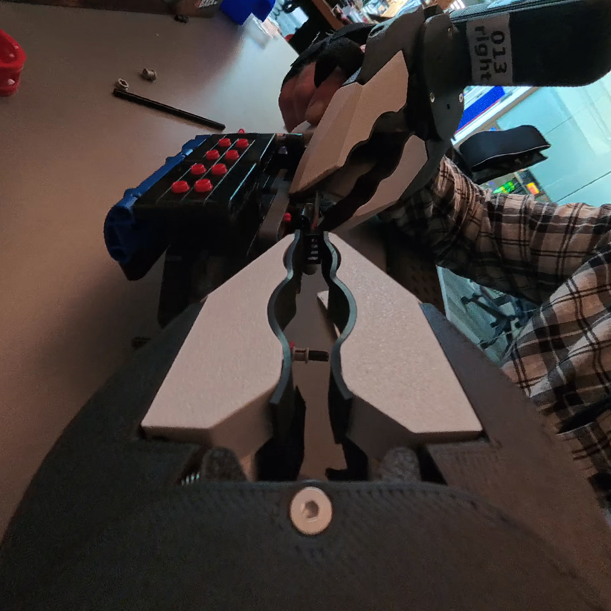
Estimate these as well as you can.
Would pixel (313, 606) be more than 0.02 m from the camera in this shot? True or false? true
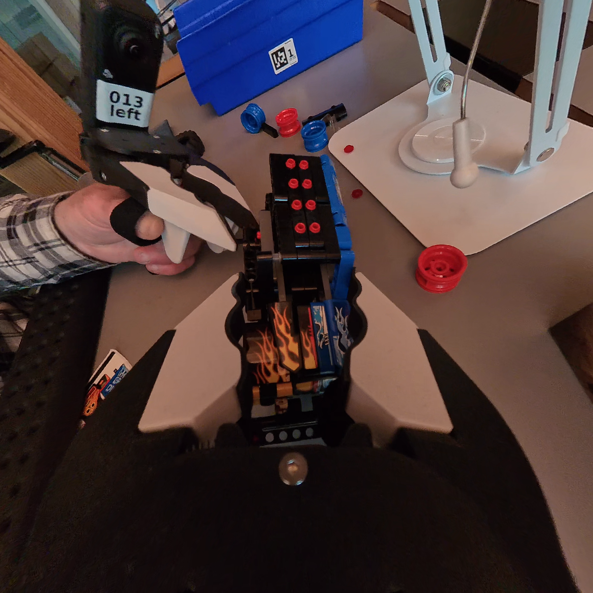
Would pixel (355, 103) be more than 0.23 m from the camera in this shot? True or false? true
